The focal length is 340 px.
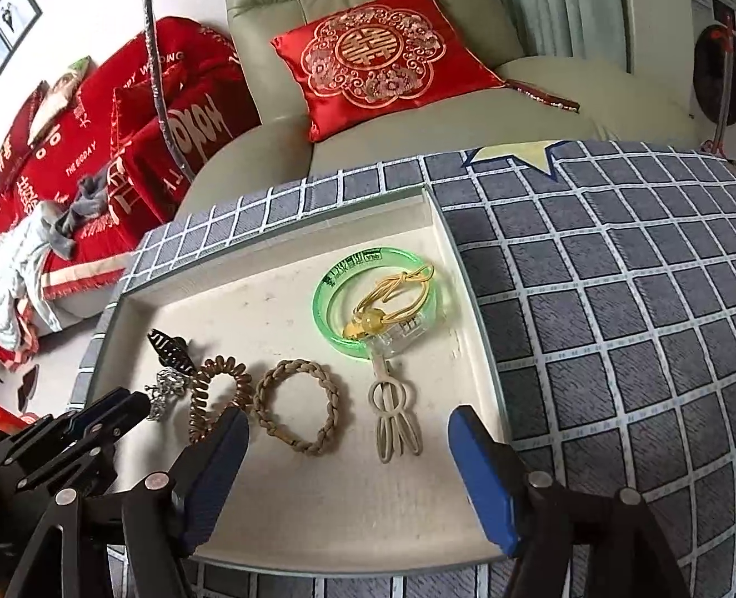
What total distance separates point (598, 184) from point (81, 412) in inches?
16.40

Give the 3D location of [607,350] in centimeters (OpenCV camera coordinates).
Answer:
(13.2, 2.5, 15.2)

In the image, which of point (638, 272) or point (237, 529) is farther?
point (638, 272)

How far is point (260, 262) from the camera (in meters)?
0.25

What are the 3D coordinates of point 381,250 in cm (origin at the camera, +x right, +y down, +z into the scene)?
(0.9, -3.1, 21.9)

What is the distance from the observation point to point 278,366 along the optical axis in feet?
0.64

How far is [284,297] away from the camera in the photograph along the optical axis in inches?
9.34

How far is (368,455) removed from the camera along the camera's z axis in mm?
157

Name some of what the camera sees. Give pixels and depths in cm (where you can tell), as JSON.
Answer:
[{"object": "braided band", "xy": [301, 407]}, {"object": "checked bench", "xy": [634, 335], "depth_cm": 15.1}]

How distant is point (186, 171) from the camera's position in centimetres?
61.8

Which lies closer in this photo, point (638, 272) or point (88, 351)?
point (638, 272)

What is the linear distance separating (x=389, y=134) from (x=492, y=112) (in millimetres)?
183

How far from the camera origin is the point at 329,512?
14.3 cm

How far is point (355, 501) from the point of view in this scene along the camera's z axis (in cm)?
14.4

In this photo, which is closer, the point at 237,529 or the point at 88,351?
the point at 237,529

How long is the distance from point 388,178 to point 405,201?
0.282 feet

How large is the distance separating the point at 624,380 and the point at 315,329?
18.5 centimetres

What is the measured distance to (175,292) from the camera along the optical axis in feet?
0.89
